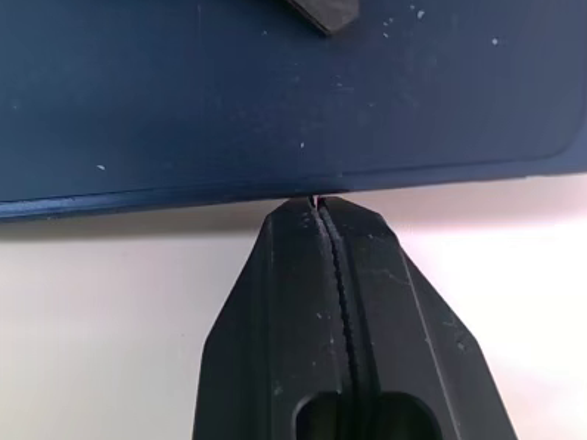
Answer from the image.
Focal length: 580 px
How distant is pixel <394, 288> from pixel <542, 40>?
1. 16 millimeters
2. 32 millimeters
3. 65 millimeters
3. 65 millimeters
Which is the more distant of pixel <394, 288> and pixel <316, 200>?
1. pixel <394, 288>
2. pixel <316, 200>
2. pixel <316, 200>
Distance from camera: which is greater, pixel <542, 40> or pixel <15, 203>?
1. pixel <15, 203>
2. pixel <542, 40>
2. pixel <542, 40>
distance camera pixel <285, 152>
1. 92 millimeters
2. 52 millimeters
3. 164 millimeters
4. 291 millimeters
1. 92 millimeters
How far does pixel <285, 152> sit from pixel <375, 11>?
1. 57 millimeters
2. 13 millimeters
3. 27 millimeters
3. 27 millimeters
How distant is pixel <316, 200> from pixel <15, 203>?
1. 11 millimeters
2. 22 millimeters
3. 46 millimeters
3. 46 millimeters
Tell me how far into the scene pixel <375, 11> sits, measured from the camera.
1. 93 millimeters
2. 62 millimeters
1. 93 millimeters
